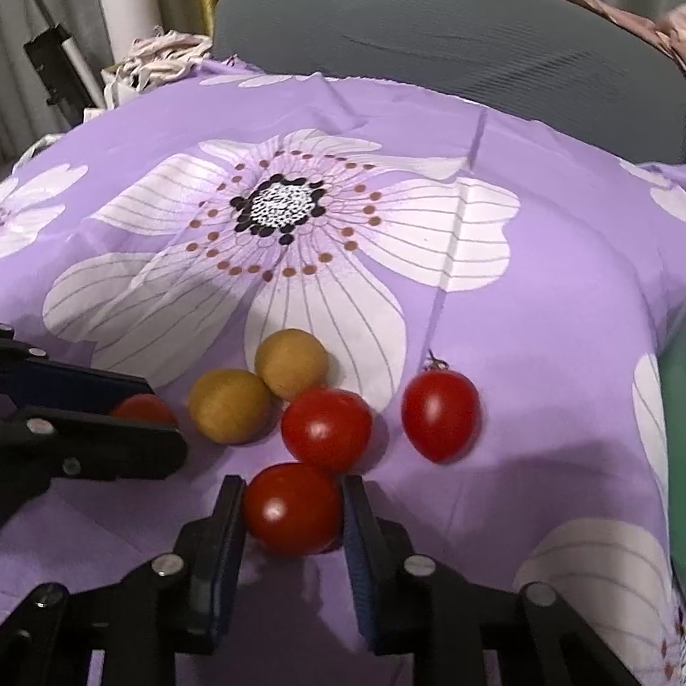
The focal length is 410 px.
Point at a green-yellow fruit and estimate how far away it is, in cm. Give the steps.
Pixel: (230, 404)
Edges: (188, 406), (271, 406)
Span in the image = 271 - 188 = 83 px
Real span: about 2.9 cm
Distance from the camera = focal length * real span / span in the image = 410 * 2.9 / 83 = 14.3 cm
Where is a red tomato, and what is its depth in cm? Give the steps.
Pixel: (293, 505)
Edges: (292, 462), (292, 556)
Span in the image = 556 - 462 = 94 px
Real span: about 2.6 cm
Distance from the camera = focal length * real span / span in the image = 410 * 2.6 / 94 = 11.3 cm
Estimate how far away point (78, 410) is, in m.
0.132
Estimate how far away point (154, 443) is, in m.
0.114
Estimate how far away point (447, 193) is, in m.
0.180
